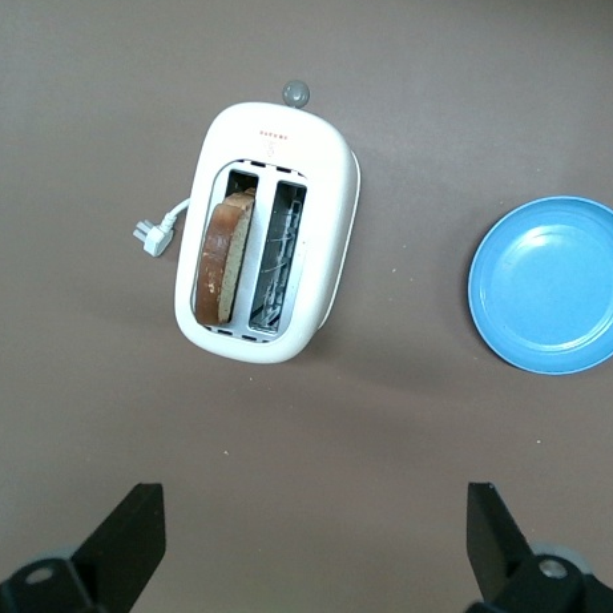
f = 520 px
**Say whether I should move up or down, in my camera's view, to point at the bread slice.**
up

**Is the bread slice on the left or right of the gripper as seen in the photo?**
left

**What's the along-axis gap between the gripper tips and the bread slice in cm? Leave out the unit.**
22.3

